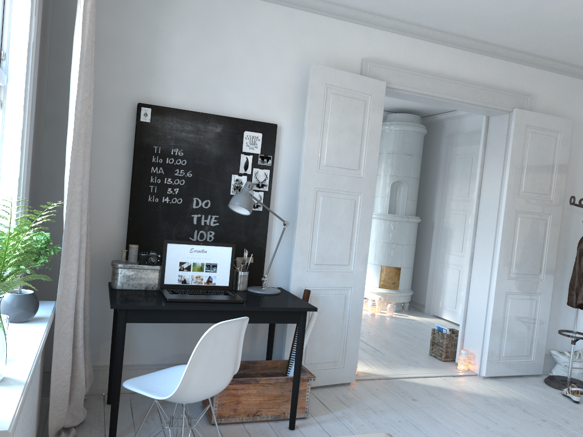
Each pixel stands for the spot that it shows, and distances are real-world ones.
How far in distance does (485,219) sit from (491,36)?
155 centimetres

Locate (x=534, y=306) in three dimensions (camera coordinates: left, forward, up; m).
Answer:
(-2.19, 4.53, -0.71)

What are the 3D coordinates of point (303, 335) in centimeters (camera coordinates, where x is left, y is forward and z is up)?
(-7, 302, -65)

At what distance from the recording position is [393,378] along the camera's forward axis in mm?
4171

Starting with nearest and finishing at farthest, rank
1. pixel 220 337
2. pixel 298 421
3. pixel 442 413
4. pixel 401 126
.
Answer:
pixel 220 337
pixel 298 421
pixel 442 413
pixel 401 126

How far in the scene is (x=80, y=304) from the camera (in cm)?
258

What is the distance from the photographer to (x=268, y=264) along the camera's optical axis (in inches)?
145

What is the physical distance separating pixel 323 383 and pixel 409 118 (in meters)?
4.36

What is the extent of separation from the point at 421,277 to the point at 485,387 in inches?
128

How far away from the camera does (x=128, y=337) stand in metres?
3.38

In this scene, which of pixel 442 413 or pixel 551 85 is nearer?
pixel 442 413

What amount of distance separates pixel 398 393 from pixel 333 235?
1308 millimetres

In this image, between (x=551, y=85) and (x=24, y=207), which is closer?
(x=24, y=207)

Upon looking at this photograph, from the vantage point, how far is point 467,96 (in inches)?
163

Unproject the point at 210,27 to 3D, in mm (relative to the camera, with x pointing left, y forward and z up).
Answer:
(547, 3407, 1355)

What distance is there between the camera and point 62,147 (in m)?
3.14

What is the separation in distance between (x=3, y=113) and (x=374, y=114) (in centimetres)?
249

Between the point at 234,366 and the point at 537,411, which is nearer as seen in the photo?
the point at 234,366

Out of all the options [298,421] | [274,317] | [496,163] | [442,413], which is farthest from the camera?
[496,163]

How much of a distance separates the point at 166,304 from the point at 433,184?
5401 mm

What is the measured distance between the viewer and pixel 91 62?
2539 millimetres

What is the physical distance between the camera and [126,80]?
3244 millimetres

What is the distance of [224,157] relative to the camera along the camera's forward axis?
3455 millimetres
